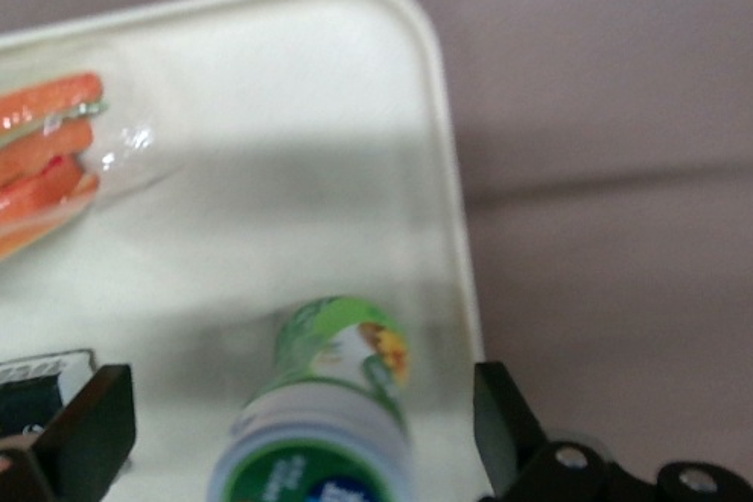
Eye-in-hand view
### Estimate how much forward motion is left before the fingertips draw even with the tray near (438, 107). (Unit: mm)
55

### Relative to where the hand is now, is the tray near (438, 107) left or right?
right

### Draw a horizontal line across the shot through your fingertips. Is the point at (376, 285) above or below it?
above

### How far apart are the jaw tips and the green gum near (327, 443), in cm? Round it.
2

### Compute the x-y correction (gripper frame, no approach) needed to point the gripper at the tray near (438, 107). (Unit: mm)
right 41 / up 68

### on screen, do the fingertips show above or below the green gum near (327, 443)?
above

